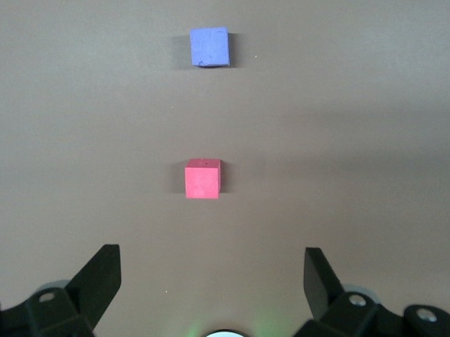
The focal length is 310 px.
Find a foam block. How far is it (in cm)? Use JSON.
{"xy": [209, 42], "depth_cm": 51.1}
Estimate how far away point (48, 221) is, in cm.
65.4
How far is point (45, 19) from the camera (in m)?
0.566
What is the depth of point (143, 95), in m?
0.592
